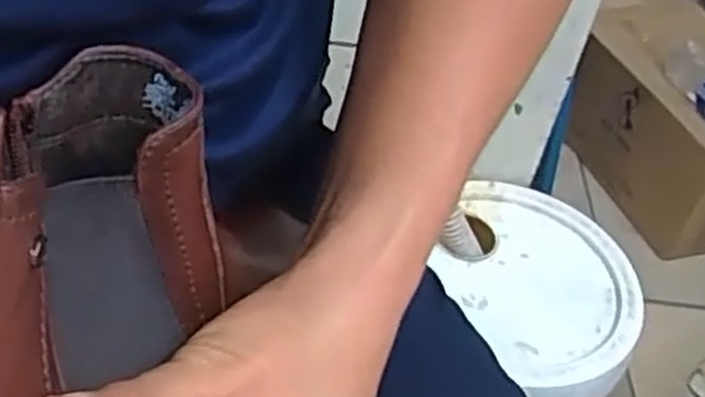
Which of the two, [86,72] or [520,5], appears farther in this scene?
[520,5]

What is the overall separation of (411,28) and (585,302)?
693 mm

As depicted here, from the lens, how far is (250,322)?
26.9 centimetres

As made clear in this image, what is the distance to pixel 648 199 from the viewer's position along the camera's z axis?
145.0 cm

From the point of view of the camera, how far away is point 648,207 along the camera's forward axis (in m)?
1.47

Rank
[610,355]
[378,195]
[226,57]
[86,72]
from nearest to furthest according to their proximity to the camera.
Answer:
[86,72] → [378,195] → [226,57] → [610,355]

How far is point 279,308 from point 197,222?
40 mm

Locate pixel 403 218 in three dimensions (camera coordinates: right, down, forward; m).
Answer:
(0.018, 0.007, 0.297)

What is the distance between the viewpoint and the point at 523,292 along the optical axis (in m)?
0.97

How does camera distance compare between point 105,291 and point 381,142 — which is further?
point 381,142

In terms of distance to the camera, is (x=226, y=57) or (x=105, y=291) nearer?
(x=105, y=291)

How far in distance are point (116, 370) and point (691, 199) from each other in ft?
4.23

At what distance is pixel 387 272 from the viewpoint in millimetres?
289

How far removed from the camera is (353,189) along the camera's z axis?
0.30m

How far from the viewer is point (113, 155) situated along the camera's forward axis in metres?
0.28

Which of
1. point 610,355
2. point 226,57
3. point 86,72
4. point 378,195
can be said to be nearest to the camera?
point 86,72

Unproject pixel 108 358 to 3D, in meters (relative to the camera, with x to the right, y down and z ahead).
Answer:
(-0.083, 0.055, 0.272)

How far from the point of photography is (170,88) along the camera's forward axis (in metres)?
0.26

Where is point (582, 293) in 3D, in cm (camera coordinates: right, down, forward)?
(26.1, 10.9, 95.6)

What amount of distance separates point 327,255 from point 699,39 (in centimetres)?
149.7

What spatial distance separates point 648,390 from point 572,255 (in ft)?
1.37

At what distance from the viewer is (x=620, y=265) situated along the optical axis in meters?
0.97

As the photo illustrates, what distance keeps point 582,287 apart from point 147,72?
78.8 cm
